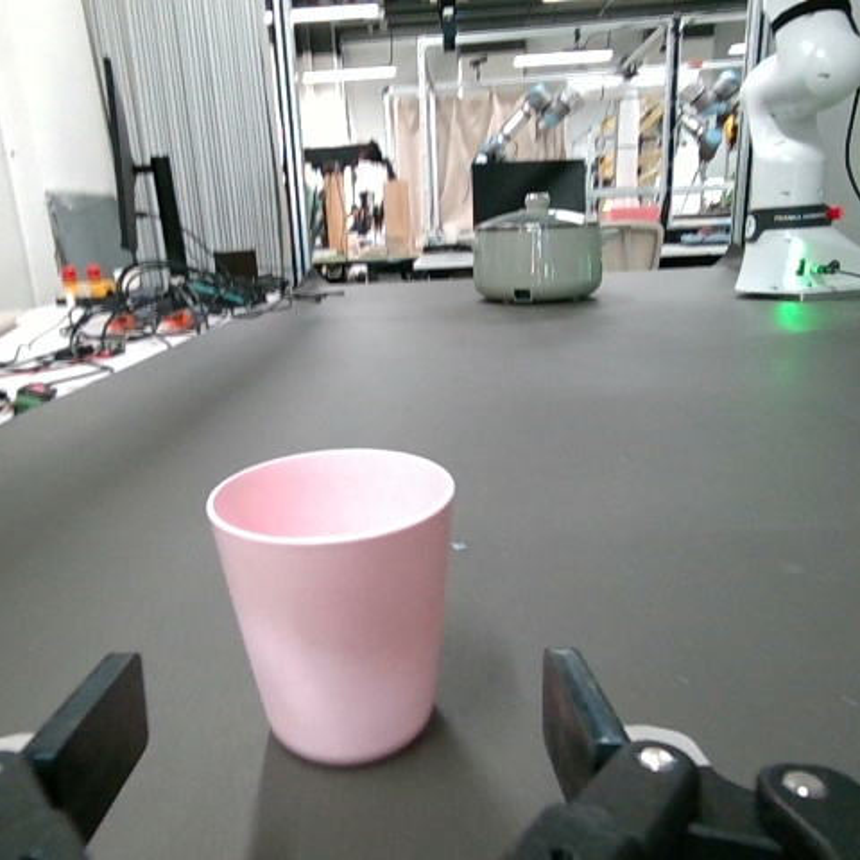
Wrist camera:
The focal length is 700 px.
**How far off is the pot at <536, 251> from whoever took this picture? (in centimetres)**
124.0 centimetres

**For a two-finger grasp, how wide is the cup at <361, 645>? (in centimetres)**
6.4 centimetres

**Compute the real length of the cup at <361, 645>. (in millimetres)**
101 millimetres

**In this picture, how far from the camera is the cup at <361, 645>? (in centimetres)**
19.6 centimetres

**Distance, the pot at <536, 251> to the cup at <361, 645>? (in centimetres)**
114.7 centimetres

